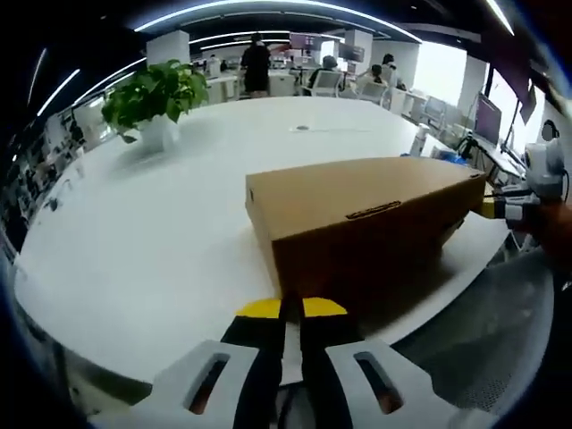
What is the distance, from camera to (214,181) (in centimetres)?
36.2

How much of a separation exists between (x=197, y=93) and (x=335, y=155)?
0.48 meters

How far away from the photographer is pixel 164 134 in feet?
1.52

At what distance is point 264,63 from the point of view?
80.80 inches

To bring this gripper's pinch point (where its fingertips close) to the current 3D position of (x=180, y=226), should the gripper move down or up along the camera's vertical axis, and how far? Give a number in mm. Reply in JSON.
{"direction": "up", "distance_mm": 28}

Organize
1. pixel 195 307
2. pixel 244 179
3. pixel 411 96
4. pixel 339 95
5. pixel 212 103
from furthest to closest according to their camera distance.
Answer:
1. pixel 411 96
2. pixel 339 95
3. pixel 212 103
4. pixel 244 179
5. pixel 195 307

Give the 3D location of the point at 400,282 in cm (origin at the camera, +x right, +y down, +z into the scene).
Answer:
(14.9, 9.6, 21.8)

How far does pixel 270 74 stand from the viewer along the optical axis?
7.955 ft

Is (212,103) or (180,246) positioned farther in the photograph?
(212,103)

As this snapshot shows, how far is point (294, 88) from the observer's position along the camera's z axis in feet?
8.75

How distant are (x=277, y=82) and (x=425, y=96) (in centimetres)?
375.6

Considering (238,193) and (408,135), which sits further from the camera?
(408,135)

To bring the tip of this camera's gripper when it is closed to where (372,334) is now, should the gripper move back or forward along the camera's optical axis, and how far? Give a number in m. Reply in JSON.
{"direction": "forward", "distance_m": 0.048}

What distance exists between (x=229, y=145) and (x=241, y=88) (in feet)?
8.89

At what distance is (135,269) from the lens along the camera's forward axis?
0.21 m

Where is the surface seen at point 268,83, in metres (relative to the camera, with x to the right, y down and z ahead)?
(-0.374, -1.987, 2.384)

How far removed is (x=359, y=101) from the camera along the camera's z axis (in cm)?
103.4

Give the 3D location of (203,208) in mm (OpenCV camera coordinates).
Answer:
(-159, -8, 308)

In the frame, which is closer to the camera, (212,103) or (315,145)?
(315,145)

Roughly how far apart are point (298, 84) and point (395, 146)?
301.3cm

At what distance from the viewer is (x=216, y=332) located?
0.17 m

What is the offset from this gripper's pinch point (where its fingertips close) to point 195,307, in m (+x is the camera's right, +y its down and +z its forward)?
(-0.118, 0.065, 0.065)

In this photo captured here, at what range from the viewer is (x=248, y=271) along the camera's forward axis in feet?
0.76

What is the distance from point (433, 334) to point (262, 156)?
0.48m

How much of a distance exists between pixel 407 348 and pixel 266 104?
1.02 metres

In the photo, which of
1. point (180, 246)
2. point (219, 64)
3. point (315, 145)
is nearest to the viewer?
point (180, 246)

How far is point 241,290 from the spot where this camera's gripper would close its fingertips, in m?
0.12
